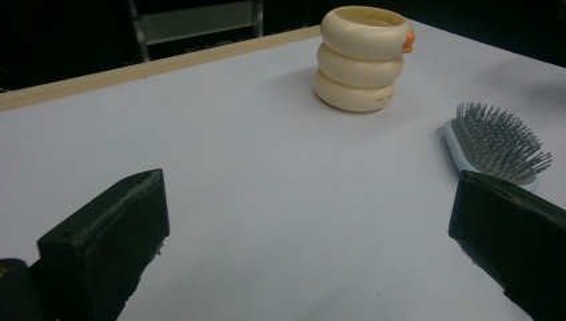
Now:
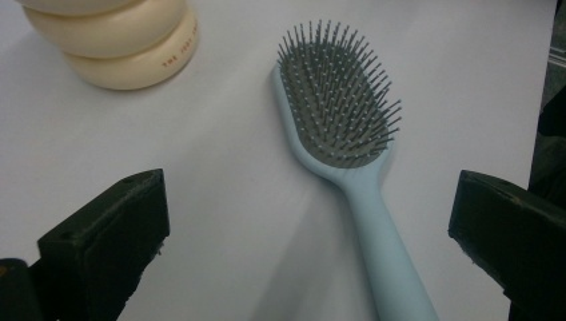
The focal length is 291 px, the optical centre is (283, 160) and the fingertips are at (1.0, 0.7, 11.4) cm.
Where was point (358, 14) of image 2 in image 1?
[515, 105]
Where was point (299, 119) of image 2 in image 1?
[466, 149]
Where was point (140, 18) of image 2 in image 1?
[375, 71]
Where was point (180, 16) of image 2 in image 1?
[392, 81]
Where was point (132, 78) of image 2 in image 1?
[351, 101]
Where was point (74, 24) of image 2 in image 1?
[335, 57]
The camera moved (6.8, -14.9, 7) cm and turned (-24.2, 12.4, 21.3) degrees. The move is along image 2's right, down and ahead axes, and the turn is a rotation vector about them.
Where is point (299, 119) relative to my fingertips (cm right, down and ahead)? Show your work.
Match in image 1: (466, 149)
Lens distortion: small
Without the rotation = (466, 149) rotated by (24.2, -12.4, -21.3) degrees = (369, -35)
Disparity in y = -35 - 119 = -154 px
Pixels from centre = -35 - 160 = -195 px
Depth = (focal length · move down - pixels from centre · move ahead) / disparity = (291 · (-14.9) - (-195) · 7) / (-154) = (-4335.9 - (-1365)) / (-154) = -2970.9 / (-154) = 19.3 cm
Right of the camera = (x - centre x) · depth / focal length = (299 - 283) · 19.3 / 291 = 1.1 cm
Down from the camera = (y - centre y) · depth / focal length = (119 - 160) · 19.3 / 291 = -2.7 cm
Offset = (right, down, depth) - fingertips = (1.1, -2.7, 19.3) - (1.0, 0.7, 11.4) = (0.1, -3.4, 7.9) cm
Would the fingertips close on that exact spot? no
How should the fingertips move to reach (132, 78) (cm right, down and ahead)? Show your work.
Match in image 1: (351, 101)
Lens distortion: small
Without the rotation = (351, 101) rotated by (24.2, -12.4, -21.3) degrees = (238, -57)
Disparity in y = -57 - 78 = -135 px
Pixels from centre = -57 - 160 = -217 px
Depth = (focal length · move down - pixels from centre · move ahead) / disparity = (291 · (-14.9) - (-217) · 7) / (-135) = (-4335.9 - (-1519)) / (-135) = -2816.9 / (-135) = 20.9 cm
Right of the camera = (x - centre x) · depth / focal length = (132 - 283) · 20.9 / 291 = -10.8 cm
Down from the camera = (y - centre y) · depth / focal length = (78 - 160) · 20.9 / 291 = -5.9 cm
Offset = (right, down, depth) - fingertips = (-10.8, -5.9, 20.9) - (1.0, 0.7, 11.4) = (-11.8, -6.6, 9.5) cm
Would the fingertips close on that exact spot? no
